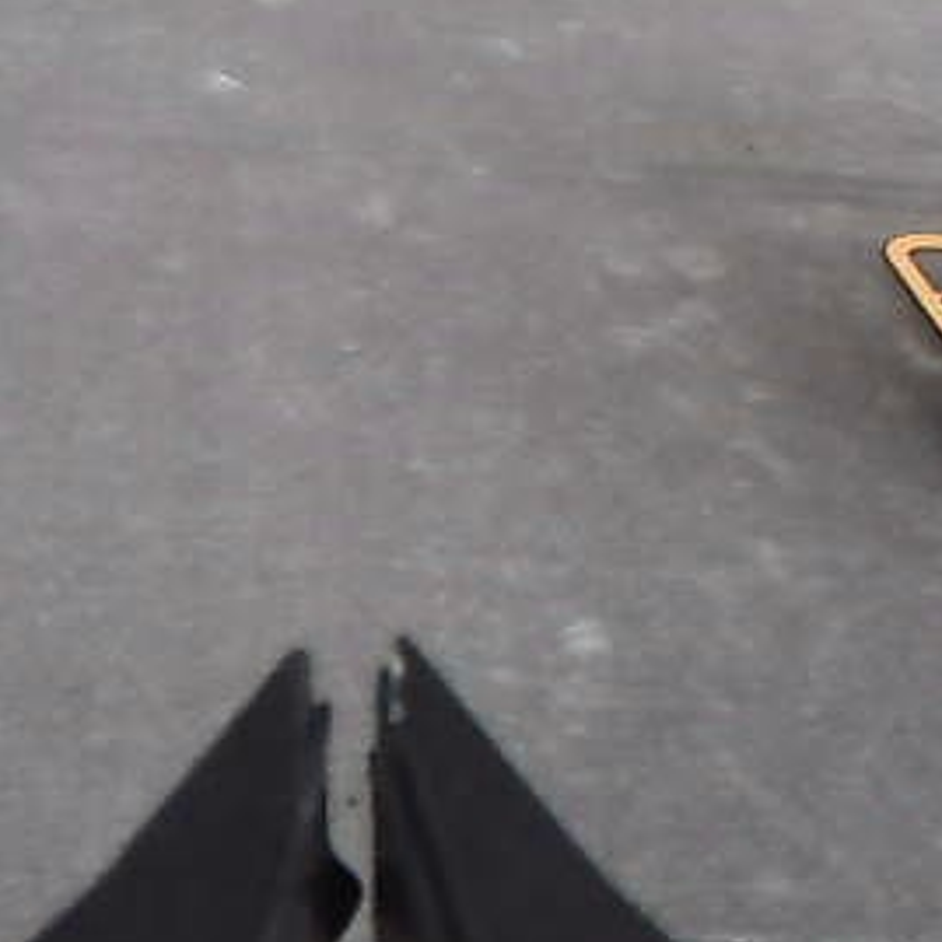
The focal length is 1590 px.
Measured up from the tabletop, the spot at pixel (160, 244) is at 0.0 cm.
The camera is 20.6 cm above the tabletop.
